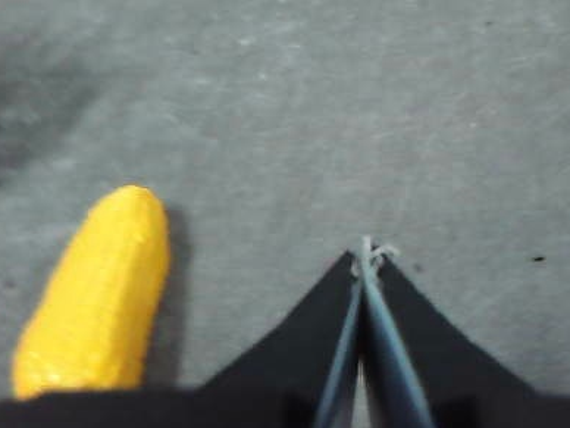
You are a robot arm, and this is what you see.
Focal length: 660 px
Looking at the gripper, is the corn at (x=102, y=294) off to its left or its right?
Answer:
Left
